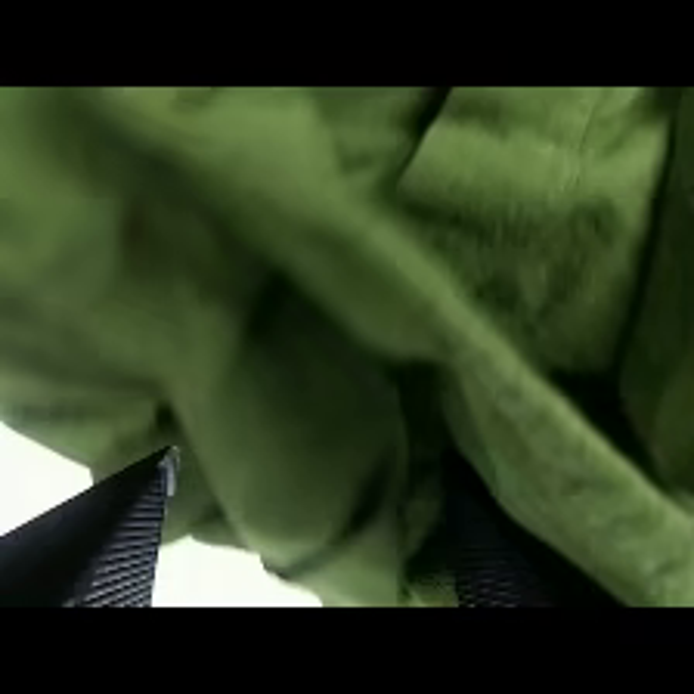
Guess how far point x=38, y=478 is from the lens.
The camera is separated from point x=38, y=478 by 8.0 inches.
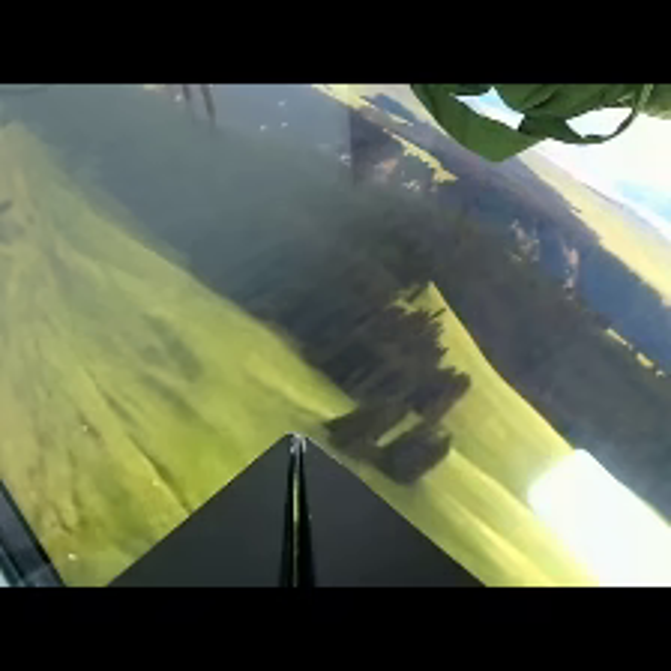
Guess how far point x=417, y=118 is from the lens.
The camera is separated from point x=417, y=118 by 23.5 inches.
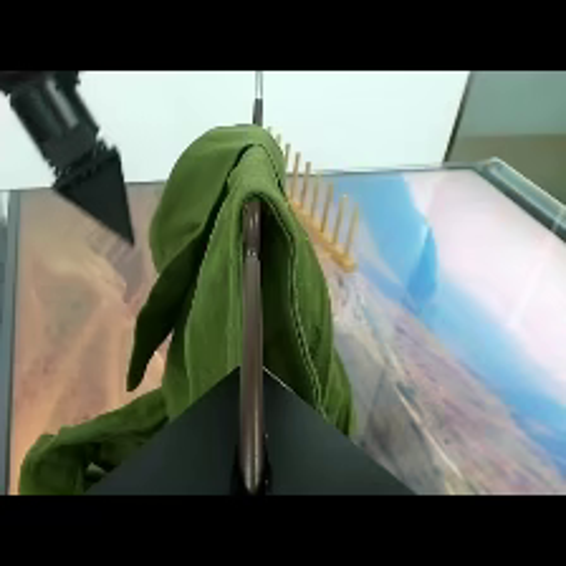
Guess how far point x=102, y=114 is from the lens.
The camera is separated from point x=102, y=114 by 38.9 inches.
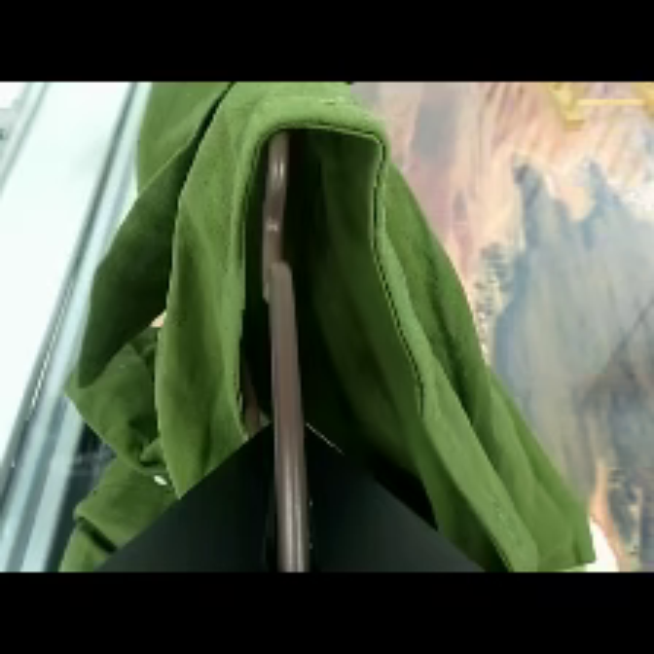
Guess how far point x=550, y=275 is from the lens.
The camera is separated from point x=550, y=275 by 20.7 inches.
